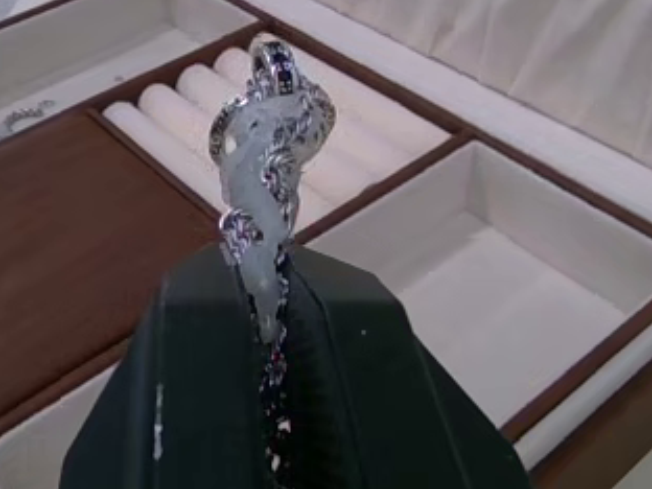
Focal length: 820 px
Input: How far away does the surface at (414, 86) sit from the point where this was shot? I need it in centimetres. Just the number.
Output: 25.5
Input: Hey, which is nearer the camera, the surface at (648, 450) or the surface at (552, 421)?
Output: surface at (552, 421)
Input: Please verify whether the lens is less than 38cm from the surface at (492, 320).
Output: Yep.
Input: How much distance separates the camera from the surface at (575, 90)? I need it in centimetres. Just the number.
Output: 24.2
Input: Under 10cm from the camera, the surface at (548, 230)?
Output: Nope.
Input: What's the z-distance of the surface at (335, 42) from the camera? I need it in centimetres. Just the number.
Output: 26.9
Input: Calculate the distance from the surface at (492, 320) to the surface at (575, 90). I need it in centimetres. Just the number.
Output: 7.2
